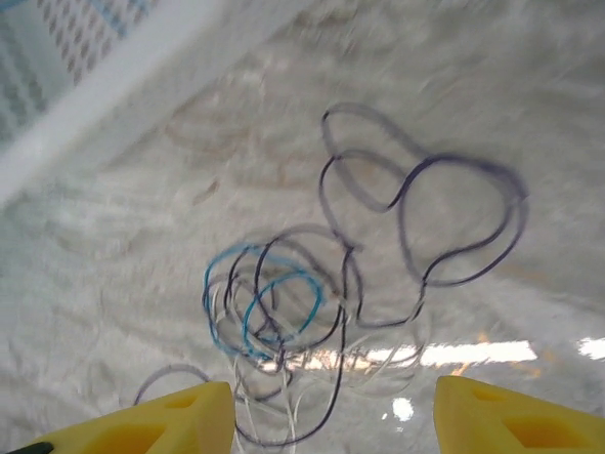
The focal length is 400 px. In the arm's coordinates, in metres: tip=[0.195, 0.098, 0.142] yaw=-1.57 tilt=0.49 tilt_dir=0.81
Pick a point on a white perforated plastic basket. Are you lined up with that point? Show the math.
White perforated plastic basket: at (92, 74)
Where the gripper would land: (418, 286)
Error right in the image ~ -0.206 m
Error up in the image ~ 0.130 m
Image right, in the arm's axes = (cos(yaw), sin(yaw)) = (cos(-1.57), sin(-1.57)) = (0.001, -1.000)
Image up, in the arm's axes = (-sin(yaw), cos(yaw)) = (1.000, 0.001)
Move = error right * image right + error up * image up = -0.206 * (0.001, -1.000) + 0.130 * (1.000, 0.001) = (0.130, 0.206) m
New position = tip + move = (0.195, 0.098) + (0.130, 0.206) = (0.325, 0.304) m
Length of the move = sqrt(0.130**2 + 0.206**2) = 0.244 m
Lined up (within 0.02 m)? 0.244 >= 0.02, so no
